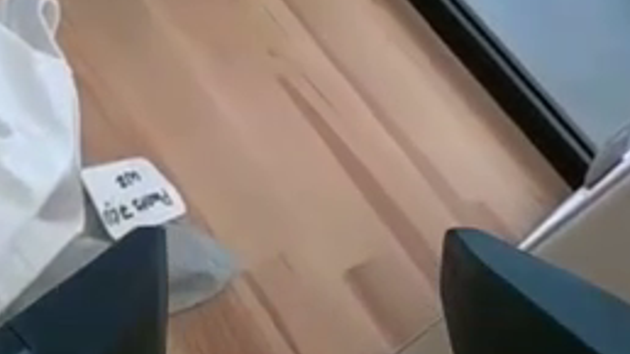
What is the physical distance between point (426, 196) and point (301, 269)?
9.8cm

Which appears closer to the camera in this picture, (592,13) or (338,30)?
(338,30)

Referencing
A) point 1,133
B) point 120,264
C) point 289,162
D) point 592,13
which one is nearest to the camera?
point 120,264

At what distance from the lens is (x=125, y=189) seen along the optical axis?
0.352 metres

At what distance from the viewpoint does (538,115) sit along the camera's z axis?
19.97 inches

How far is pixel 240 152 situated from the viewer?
405 mm

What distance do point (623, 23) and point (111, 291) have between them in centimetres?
255.3

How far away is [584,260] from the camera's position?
236 millimetres

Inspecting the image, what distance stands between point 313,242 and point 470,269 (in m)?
0.299

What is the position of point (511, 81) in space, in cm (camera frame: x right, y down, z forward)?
(12.4, -6.1, 51.1)

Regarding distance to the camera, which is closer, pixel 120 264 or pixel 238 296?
pixel 120 264

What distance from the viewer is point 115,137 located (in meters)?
0.376

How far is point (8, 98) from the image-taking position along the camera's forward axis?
0.300 meters

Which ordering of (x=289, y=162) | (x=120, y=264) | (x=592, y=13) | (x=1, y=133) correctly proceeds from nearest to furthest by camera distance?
(x=120, y=264) → (x=1, y=133) → (x=289, y=162) → (x=592, y=13)

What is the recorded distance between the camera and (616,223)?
221 mm

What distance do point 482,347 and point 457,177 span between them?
37.7cm

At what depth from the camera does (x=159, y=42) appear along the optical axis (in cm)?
42.0

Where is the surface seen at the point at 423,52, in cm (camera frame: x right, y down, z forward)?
(6.9, -8.1, 51.6)

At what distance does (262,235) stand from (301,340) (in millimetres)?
53

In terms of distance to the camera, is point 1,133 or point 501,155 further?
point 501,155

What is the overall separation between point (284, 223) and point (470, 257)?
0.976 ft

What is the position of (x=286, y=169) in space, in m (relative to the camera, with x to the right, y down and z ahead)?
(-0.015, -0.004, 0.412)

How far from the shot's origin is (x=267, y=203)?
1.298 feet
